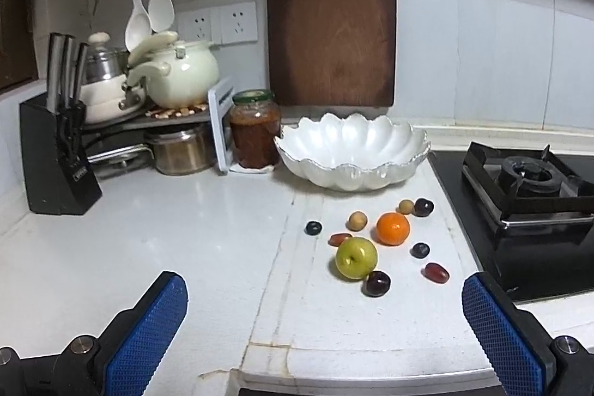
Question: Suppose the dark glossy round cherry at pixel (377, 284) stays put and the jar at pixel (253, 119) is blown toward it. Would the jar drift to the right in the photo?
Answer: yes

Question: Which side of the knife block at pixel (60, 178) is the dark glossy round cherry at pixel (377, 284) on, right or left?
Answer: right

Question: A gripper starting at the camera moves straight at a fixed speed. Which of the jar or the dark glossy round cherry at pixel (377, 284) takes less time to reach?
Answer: the dark glossy round cherry

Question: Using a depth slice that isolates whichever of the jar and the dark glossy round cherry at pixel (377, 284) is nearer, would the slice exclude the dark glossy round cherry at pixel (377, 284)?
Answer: no

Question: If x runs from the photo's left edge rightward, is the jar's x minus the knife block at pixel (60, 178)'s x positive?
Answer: yes

